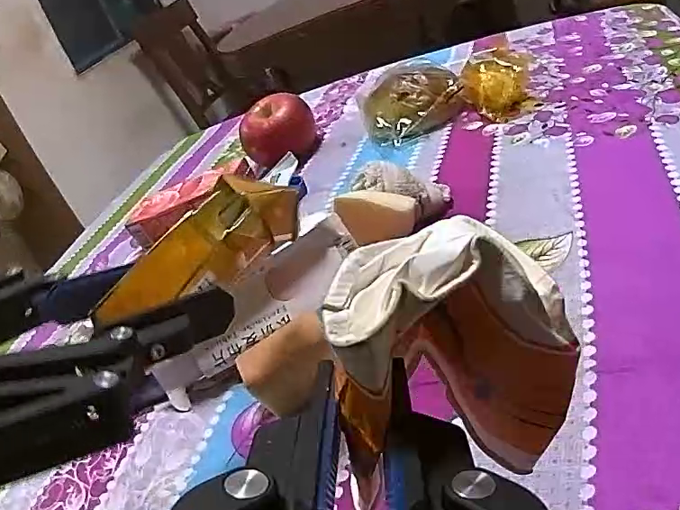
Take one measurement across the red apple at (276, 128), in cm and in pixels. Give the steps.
Physical size ≈ 7.8 cm
Opposite edges: (241, 139), (313, 118)
Size in the image = √((313 - 241)² + (139 - 118)²) = 75 px
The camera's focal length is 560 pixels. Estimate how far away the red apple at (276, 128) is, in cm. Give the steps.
Depth = focal length · physical size / size in the image = 560 · 7.8 / 75 = 58.2 cm
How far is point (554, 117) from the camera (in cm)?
42.7
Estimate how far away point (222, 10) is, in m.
2.57
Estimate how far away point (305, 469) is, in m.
0.09
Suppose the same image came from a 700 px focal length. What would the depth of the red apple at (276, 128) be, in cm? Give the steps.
Depth = focal length · physical size / size in the image = 700 · 7.8 / 75 = 72.8 cm
